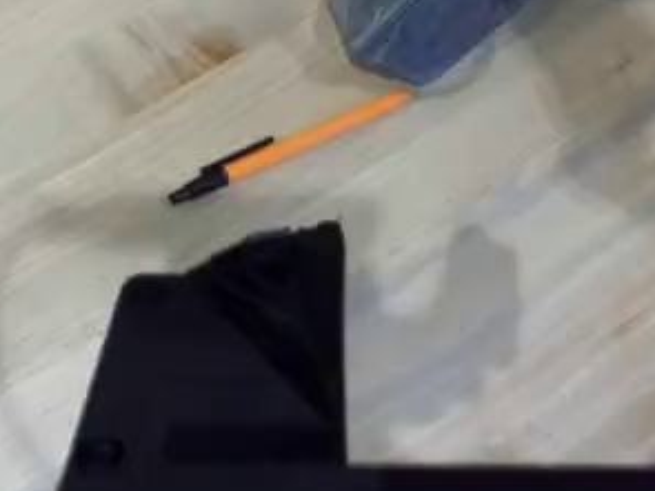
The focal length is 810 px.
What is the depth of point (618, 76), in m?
0.488
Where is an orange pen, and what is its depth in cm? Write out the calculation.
Pixel: (256, 156)
Endpoints: (170, 196), (409, 89)
Apparent size = √((409 − 170)² + (196 − 89)²) = 262 px
True size ≈ 14.5 cm
Depth = focal length × true size ÷ apparent size = 810 × 14.5 ÷ 262 = 44.8 cm
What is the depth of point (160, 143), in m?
0.436
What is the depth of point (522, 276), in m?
0.466
